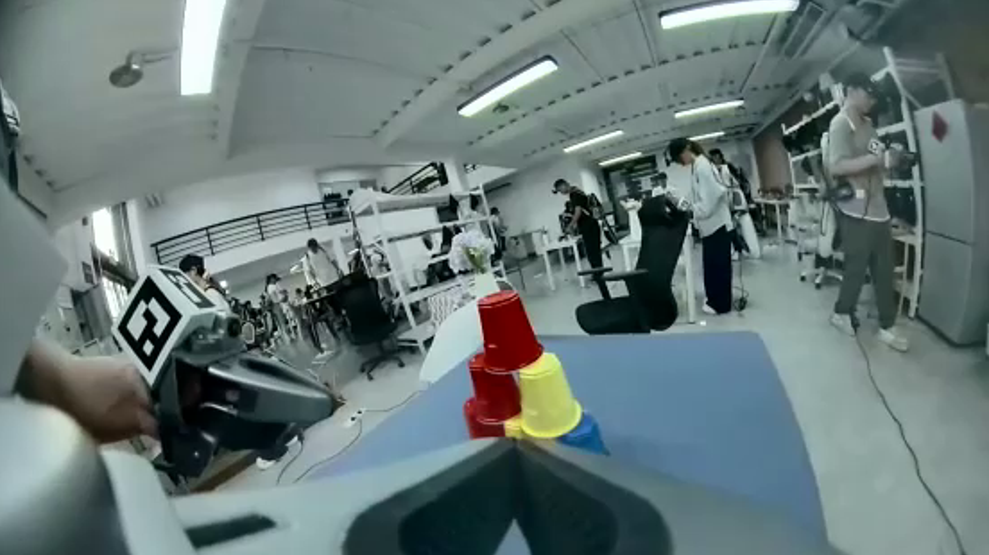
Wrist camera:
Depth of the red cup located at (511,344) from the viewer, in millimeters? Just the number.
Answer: 286
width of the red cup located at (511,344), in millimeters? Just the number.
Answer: 52
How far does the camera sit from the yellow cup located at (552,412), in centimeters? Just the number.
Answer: 27.9
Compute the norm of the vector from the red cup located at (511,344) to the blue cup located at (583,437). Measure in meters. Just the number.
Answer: 0.129
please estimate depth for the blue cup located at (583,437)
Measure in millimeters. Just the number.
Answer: 273
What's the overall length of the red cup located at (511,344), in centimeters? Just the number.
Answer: 8.7
